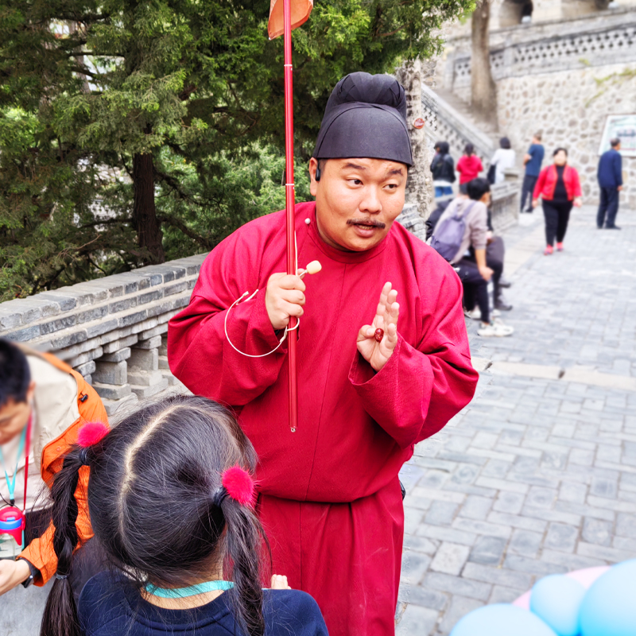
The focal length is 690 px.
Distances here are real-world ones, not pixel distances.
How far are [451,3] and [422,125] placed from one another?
1579 millimetres

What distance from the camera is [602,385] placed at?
608cm

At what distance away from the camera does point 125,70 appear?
3.35 m

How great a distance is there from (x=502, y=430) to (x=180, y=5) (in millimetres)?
3677

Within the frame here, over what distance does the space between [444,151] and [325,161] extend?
1066cm

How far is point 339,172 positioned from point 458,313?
552 mm

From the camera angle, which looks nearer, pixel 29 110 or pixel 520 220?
pixel 29 110

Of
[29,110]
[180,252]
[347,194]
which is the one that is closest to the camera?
[347,194]

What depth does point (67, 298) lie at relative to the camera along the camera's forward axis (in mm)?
2742

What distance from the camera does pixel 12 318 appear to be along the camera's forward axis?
248 cm

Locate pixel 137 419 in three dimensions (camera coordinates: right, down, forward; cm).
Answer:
(-39, 22, 149)

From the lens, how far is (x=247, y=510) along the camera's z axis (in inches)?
53.4

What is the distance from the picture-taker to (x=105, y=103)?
3.11m

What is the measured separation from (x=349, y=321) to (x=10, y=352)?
4.32 feet

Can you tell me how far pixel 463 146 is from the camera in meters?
17.4

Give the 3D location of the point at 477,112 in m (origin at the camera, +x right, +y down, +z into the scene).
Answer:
(4.58, -5.91, 19.77)

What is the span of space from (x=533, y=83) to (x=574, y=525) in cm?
1711

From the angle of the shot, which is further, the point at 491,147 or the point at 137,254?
the point at 491,147

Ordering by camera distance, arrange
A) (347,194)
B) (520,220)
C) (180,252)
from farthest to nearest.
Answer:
1. (520,220)
2. (180,252)
3. (347,194)

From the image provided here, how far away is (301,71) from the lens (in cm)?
378

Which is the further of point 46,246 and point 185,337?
point 46,246

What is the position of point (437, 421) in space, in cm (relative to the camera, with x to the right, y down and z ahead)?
(34, 30, 196)

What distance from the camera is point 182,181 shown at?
491 cm
